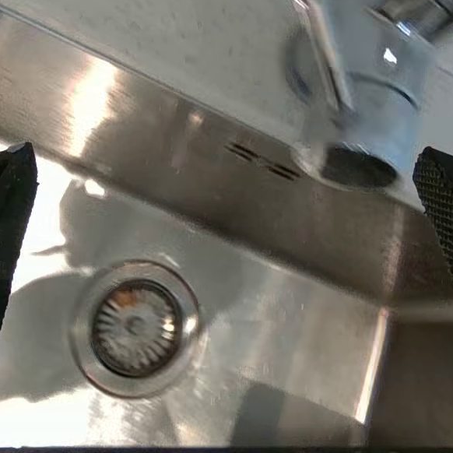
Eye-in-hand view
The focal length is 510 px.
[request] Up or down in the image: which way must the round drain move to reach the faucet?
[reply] up
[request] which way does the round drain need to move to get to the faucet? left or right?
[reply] right
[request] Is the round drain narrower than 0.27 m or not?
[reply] yes
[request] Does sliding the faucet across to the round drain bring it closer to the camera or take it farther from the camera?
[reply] farther
